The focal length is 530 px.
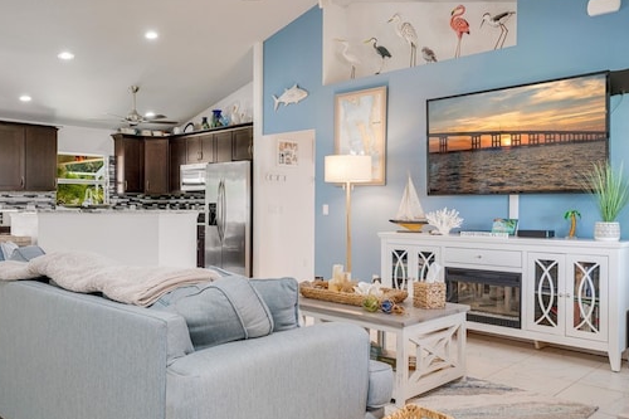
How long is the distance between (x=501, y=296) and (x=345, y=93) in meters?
2.67

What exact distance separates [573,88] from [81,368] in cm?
385

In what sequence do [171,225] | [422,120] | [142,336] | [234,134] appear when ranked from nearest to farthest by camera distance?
[142,336] < [422,120] < [171,225] < [234,134]

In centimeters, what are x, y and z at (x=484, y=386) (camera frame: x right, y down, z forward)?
(103, 107, 324)

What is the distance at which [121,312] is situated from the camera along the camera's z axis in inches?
66.7

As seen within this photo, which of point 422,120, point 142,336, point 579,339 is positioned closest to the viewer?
point 142,336

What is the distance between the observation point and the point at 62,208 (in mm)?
7909

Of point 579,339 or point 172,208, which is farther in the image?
point 172,208

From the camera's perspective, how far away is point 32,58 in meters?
5.81

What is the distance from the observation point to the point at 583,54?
13.5ft

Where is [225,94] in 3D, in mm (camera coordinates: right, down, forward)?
(-1295, -1669, 7780)

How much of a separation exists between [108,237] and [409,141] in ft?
10.7

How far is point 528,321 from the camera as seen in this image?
402cm

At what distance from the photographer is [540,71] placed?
14.2 feet

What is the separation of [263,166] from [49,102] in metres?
3.06

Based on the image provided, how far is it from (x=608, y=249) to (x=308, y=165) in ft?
10.9

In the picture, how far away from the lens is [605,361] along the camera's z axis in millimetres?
3873

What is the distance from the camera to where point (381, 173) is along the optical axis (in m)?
5.37

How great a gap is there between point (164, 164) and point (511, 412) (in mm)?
6827

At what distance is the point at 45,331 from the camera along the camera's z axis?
81.5 inches

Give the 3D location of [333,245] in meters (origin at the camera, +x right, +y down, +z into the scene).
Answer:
(0.21, 0.40, 5.78)

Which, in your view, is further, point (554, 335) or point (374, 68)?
point (374, 68)

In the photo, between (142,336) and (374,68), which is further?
(374,68)
